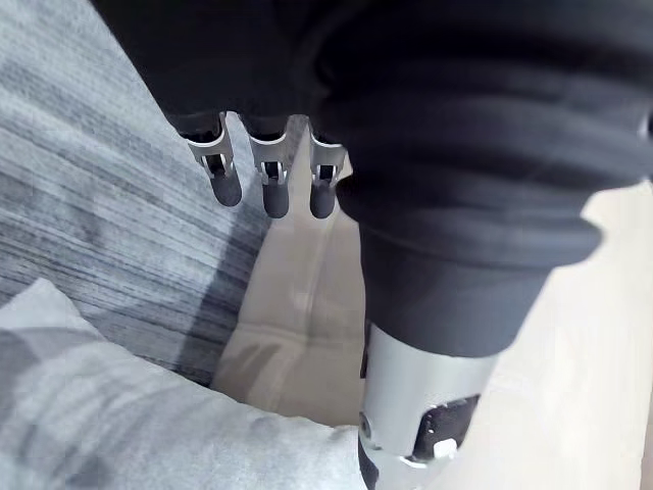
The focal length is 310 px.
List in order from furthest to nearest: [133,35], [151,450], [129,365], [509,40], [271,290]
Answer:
1. [271,290]
2. [129,365]
3. [151,450]
4. [133,35]
5. [509,40]

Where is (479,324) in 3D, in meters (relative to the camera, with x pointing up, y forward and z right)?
(-0.014, 0.064, 0.030)

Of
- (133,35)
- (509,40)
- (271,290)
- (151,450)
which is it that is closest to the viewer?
(509,40)

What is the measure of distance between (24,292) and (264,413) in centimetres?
26.0

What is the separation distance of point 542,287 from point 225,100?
89 millimetres

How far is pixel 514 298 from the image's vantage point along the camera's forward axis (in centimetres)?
6.3

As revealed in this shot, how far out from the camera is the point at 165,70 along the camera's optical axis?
0.241ft

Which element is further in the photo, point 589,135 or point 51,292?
point 51,292

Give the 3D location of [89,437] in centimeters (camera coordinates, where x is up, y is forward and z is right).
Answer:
(-12.2, 20.6, -16.4)

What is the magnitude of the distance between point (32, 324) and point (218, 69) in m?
0.349

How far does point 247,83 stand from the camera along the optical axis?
74 millimetres

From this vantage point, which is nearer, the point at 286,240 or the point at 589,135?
the point at 589,135

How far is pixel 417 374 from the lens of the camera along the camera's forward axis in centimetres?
6.9

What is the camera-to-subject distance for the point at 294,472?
0.617ft

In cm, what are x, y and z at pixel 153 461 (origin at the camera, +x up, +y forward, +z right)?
(-12.5, 18.7, -11.0)

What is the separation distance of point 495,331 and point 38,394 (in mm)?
310

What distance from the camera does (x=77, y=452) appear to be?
0.654 feet

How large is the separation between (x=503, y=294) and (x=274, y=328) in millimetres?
356

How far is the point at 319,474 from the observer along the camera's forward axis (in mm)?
189

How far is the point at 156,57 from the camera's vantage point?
0.069 metres

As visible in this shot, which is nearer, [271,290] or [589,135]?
[589,135]

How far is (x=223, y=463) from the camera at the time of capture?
18.8 cm

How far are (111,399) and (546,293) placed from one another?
31.0cm
